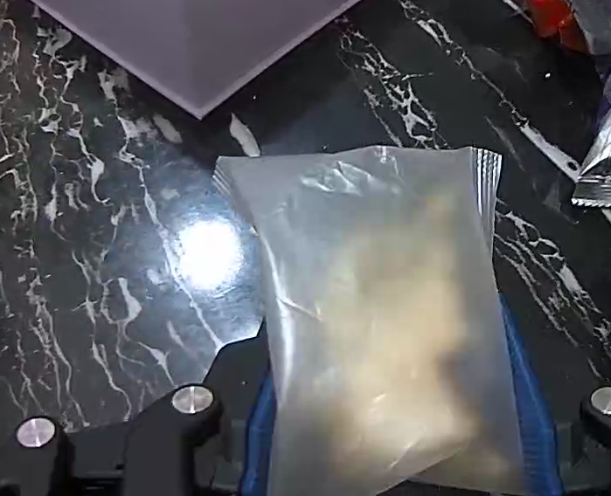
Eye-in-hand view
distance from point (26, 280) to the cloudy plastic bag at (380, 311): 11.8 cm.
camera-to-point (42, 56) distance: 21.0 cm.
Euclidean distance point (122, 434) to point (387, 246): 6.1 cm.
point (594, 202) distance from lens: 16.9 cm.
